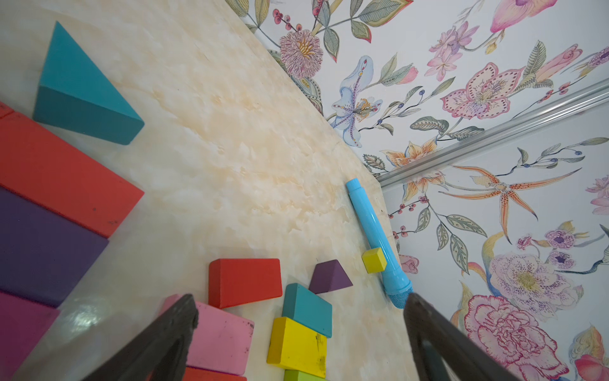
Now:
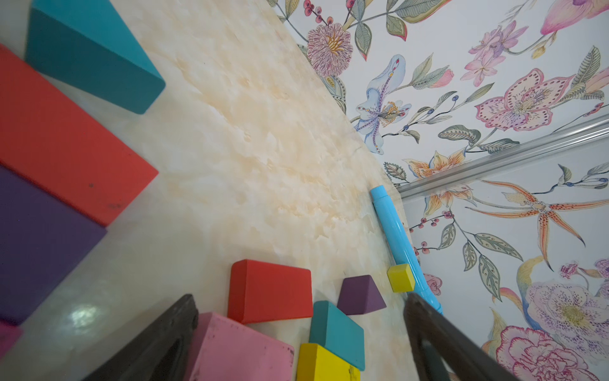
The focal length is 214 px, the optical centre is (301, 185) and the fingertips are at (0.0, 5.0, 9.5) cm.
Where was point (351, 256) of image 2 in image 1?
[324, 244]
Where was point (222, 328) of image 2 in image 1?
[202, 313]
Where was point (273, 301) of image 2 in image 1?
[246, 288]
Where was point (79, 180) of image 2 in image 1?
[84, 206]
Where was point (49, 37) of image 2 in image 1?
[53, 102]
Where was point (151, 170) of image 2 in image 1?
[138, 191]
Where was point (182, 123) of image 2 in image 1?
[161, 147]
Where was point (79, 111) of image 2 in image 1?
[77, 152]
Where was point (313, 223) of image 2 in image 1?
[286, 218]
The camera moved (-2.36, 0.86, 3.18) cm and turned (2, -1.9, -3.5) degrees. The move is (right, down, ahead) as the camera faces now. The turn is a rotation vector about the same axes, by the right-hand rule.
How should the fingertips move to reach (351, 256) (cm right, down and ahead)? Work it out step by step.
In image 1: (324, 244)
Lens distortion: small
Without the rotation = (324, 244) rotated by (-2, 1.9, 3.5) degrees = (328, 254)
Parallax in x = 328 - 351 = -23 px
Pixels from centre = 328 - 301 = 27 px
Depth = (focal length · move right - pixels from centre · move ahead) / parallax = (214 · (-2.36) - 27 · 3.18) / (-23) = (-505.04 - 85.86) / (-23) = -590.9 / (-23) = 25.7 cm
Right of the camera ≈ 6.0 cm
Down from the camera ≈ 7.9 cm
Offset = (right, down, depth) - fingertips = (6.0, 7.9, 25.7) - (0.0, 5.0, 9.5) = (6.0, 2.9, 16.2) cm
Between the fingers? no
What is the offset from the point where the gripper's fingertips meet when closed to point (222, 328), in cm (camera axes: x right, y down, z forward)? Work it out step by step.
In image 1: (202, 313)
Lens distortion: small, but non-square pixels can throw off triangulation
Depth ≈ 9.3 cm
Right of the camera ≈ -3.4 cm
Down from the camera ≈ 5.8 cm
Offset = (right, down, depth) - fingertips = (-3.4, 5.8, 9.3) - (0.0, 5.0, 9.5) = (-3.4, 0.8, -0.2) cm
Between the fingers? maybe
